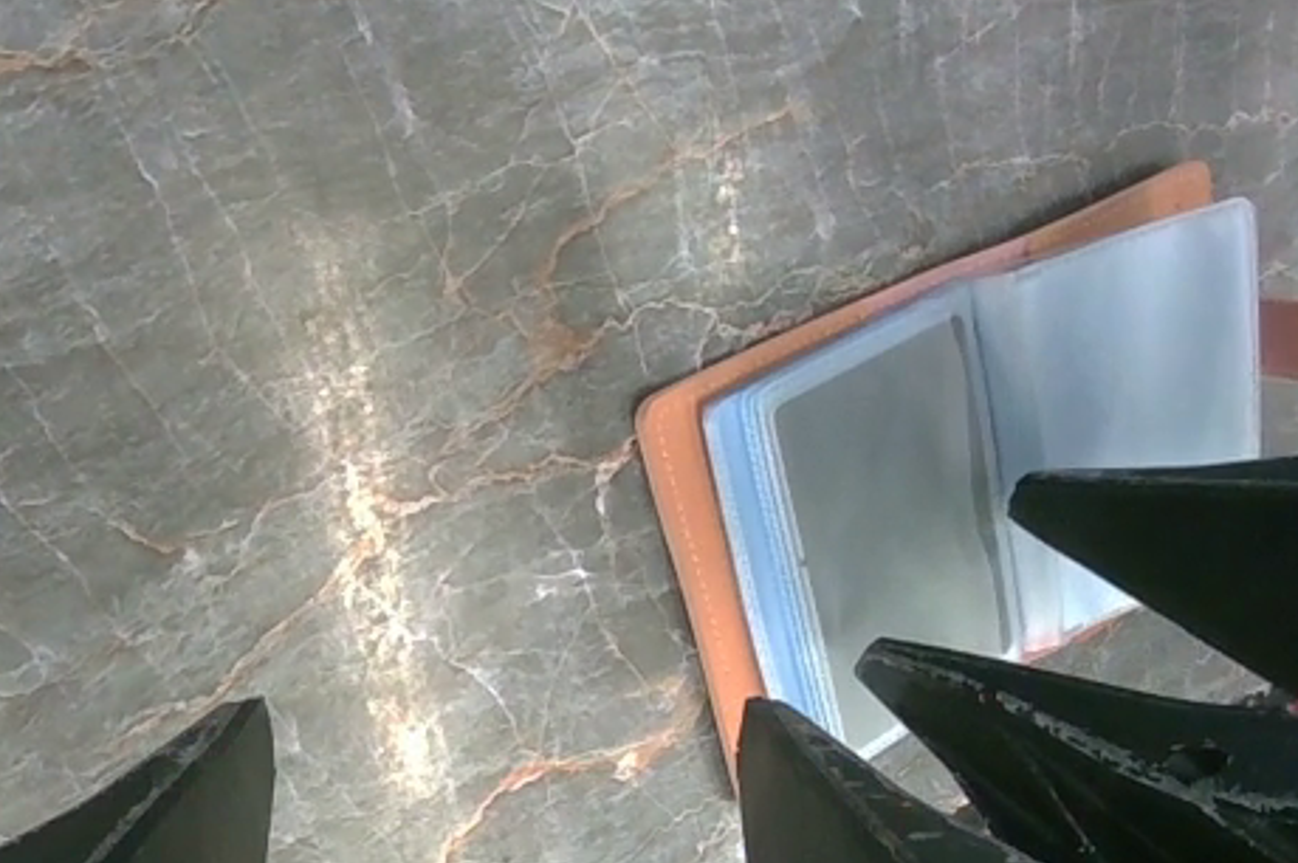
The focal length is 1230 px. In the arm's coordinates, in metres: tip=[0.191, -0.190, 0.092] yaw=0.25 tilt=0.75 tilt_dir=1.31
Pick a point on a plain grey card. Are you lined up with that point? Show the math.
Plain grey card: pixel (884, 432)
Spot straight below the gripper: (314, 579)
Gap right in the picture ~ 0.123 m
Gap up in the picture ~ 0.022 m
Picture right, in the arm's axes = (cos(yaw), sin(yaw)) = (cos(0.25), sin(0.25)) = (0.969, 0.247)
Picture up, in the arm's axes = (-sin(yaw), cos(yaw)) = (-0.247, 0.969)
Move = gap right * picture right + gap up * picture up = 0.123 * (0.969, 0.247) + 0.022 * (-0.247, 0.969) = (0.114, 0.052) m
Goal = tip + move = (0.191, -0.190) + (0.114, 0.052) = (0.305, -0.138) m
Length of the move = sqrt(0.114**2 + 0.052**2) = 0.125 m
Lined up (within 0.02 m)? 0.125 >= 0.02, so no
